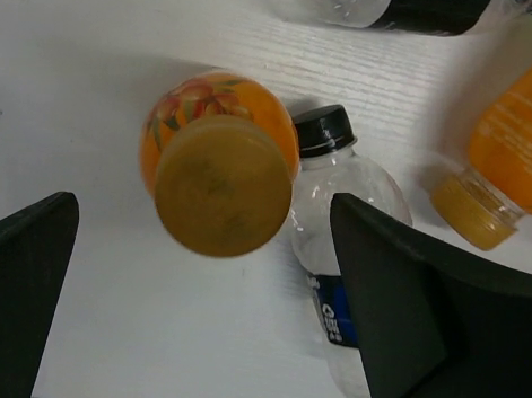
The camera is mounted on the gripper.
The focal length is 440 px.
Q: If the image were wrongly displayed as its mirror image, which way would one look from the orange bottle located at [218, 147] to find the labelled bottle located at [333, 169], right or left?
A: left
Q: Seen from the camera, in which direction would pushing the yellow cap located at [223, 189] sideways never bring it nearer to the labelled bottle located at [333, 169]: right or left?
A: left
